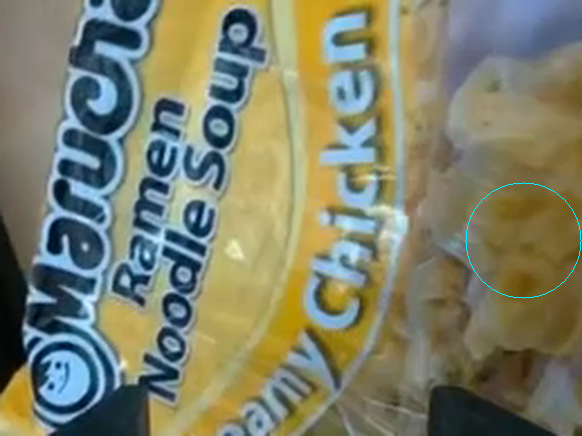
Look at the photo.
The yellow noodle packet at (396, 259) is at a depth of 98 millimetres.
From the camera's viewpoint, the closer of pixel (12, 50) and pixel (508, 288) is pixel (508, 288).
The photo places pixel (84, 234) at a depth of 112 millimetres.
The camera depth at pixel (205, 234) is 107 millimetres.
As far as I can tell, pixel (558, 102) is 93 millimetres from the camera.
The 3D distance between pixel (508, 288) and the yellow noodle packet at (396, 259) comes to 15 millimetres.
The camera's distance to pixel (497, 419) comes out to 91 millimetres.
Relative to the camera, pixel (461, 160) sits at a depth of 96 millimetres.
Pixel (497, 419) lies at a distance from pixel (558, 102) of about 39 millimetres.
